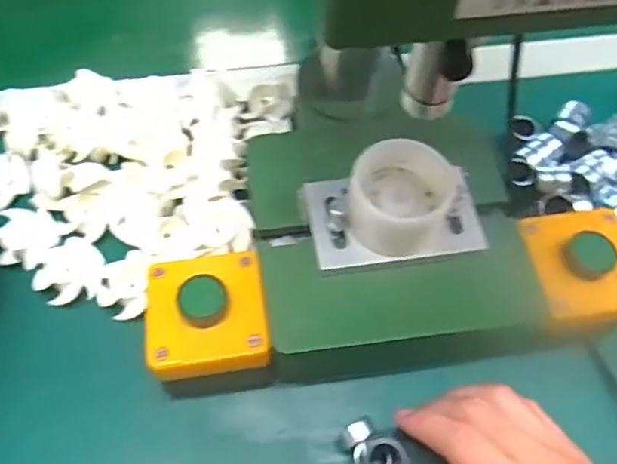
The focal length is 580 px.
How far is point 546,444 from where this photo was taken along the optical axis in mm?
301

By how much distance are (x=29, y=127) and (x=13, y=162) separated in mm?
30

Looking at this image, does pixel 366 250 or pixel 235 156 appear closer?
pixel 366 250

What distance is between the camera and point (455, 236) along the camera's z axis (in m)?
0.347

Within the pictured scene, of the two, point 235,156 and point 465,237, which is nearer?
point 465,237

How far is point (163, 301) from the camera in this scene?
1.075ft

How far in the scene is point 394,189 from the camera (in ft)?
1.112

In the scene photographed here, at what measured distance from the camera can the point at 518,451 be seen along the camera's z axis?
291 mm

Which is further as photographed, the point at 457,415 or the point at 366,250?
the point at 366,250

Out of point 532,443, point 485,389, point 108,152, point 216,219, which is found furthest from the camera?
point 108,152

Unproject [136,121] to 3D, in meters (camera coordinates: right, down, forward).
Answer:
(-0.130, -0.083, 0.438)

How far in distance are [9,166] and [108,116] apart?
0.081m

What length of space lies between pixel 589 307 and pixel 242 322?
0.201m

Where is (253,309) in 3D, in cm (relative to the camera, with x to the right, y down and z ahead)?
(-3.2, 4.4, 33.2)

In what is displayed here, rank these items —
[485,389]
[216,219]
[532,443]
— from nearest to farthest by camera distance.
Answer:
[532,443] → [485,389] → [216,219]

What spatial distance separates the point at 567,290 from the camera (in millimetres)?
347

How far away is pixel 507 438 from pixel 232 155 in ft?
0.823

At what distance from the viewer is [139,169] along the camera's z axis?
1.361ft

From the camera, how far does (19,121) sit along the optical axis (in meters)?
0.441

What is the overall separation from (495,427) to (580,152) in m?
0.234

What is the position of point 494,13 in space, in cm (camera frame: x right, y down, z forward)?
(4.7, -5.5, 14.8)

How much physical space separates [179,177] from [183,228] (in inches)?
1.69

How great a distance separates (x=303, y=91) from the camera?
0.414 meters
